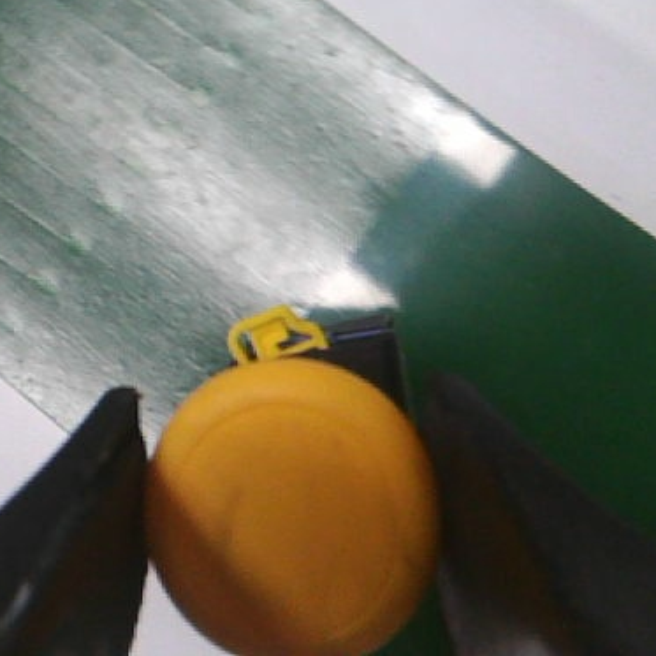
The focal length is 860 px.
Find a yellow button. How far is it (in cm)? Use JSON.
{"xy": [291, 496], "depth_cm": 9.4}
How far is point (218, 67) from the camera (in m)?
0.265
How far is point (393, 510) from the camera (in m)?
0.093
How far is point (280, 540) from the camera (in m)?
0.093
